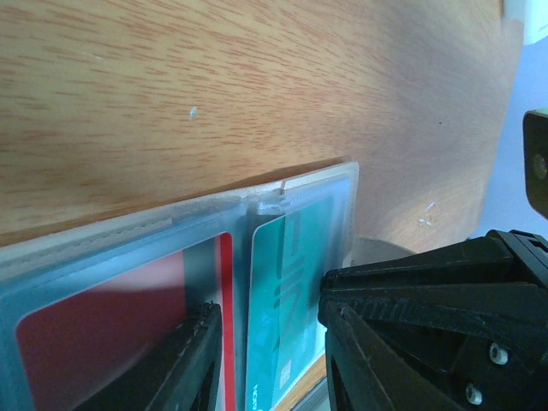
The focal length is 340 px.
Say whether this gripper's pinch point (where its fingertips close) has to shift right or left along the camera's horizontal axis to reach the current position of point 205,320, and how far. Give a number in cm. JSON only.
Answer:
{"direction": "left", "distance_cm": 1.8}

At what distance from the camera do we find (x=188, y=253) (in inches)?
3.48

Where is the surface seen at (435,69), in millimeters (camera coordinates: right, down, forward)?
(112, -91, 227)

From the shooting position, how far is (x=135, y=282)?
0.256 feet

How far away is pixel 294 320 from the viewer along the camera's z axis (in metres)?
0.135

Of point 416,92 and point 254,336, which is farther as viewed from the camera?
point 416,92

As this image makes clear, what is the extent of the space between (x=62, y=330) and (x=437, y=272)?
0.445ft

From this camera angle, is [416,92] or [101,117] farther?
[416,92]

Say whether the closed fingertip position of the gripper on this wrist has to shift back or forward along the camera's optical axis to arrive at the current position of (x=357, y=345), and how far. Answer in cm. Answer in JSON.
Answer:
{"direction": "back", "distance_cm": 2.3}

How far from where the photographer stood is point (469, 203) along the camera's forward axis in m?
0.465

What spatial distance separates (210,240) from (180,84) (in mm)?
41

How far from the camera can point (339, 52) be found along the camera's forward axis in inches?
5.22

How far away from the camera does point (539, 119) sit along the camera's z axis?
0.119 metres

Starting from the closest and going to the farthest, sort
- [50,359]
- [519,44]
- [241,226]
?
[50,359]
[241,226]
[519,44]

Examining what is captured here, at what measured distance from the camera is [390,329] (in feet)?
0.475

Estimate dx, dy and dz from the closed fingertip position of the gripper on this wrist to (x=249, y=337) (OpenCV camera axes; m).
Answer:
(-0.008, 0.012, 0.018)

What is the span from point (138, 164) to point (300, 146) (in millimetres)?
65

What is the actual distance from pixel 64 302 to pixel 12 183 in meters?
0.025

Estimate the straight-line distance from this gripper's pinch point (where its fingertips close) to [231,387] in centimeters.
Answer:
3.6

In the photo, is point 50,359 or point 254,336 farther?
point 254,336

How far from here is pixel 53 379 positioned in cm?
6.8

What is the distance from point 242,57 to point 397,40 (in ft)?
0.370

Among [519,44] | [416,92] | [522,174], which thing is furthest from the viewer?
[522,174]

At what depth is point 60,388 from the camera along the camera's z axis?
7.0 cm

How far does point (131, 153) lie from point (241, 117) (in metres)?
0.036

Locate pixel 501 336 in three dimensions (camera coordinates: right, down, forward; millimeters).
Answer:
(76, 44, 109)

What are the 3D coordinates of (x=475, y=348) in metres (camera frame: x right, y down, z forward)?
(0.076, 0.054, 0.124)
